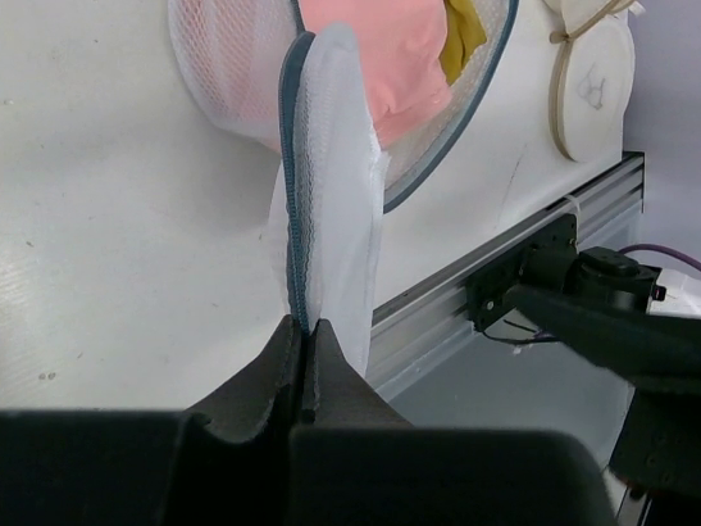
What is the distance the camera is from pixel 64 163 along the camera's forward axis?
11.02 inches

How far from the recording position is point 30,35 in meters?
0.256

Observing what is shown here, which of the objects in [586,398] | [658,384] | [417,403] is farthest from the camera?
[586,398]

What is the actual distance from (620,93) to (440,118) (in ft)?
1.419

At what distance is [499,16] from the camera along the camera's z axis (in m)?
0.291

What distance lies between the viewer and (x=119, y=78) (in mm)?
288

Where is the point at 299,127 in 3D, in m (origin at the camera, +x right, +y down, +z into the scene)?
(-0.014, -0.038, 0.140)

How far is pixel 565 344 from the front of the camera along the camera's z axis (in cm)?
21.1

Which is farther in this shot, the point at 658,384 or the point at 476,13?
the point at 476,13

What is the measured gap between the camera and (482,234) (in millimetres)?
541

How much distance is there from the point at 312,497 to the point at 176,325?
0.339 metres

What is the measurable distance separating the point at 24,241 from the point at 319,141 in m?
0.218

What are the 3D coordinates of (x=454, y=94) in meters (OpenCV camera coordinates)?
(0.064, -0.104, 0.313)

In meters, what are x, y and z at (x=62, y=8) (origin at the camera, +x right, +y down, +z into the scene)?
(-0.155, -0.137, 0.262)

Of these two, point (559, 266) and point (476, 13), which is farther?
point (559, 266)

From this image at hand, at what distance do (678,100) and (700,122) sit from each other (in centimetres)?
3.8

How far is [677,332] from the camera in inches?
6.86

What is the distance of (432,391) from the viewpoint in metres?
0.546

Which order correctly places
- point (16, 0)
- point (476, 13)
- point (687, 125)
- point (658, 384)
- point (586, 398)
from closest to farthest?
point (658, 384) < point (16, 0) < point (476, 13) < point (687, 125) < point (586, 398)

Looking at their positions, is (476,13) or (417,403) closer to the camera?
(476,13)

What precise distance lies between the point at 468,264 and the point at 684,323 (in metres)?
0.355

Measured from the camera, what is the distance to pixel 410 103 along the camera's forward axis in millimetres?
309

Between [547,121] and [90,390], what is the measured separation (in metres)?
0.519
